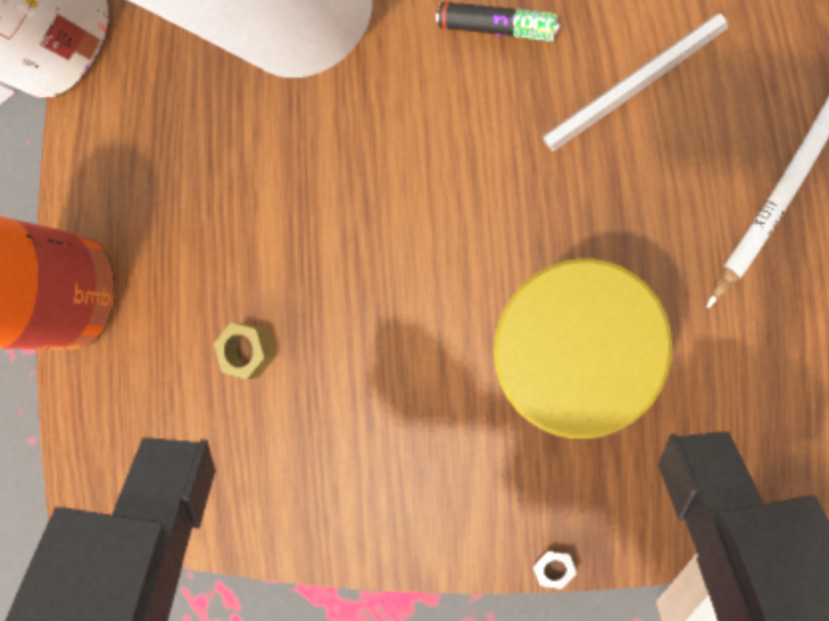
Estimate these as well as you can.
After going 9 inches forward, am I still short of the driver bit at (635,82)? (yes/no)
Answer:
no
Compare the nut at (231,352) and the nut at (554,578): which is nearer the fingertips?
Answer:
nut at (554,578)
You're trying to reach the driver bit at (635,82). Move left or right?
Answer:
right
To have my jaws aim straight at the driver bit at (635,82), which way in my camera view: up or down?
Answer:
up
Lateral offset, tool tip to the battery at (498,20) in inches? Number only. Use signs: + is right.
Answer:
1.0
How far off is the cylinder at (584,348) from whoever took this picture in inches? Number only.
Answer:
6.2
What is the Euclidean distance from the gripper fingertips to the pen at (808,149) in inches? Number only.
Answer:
6.4
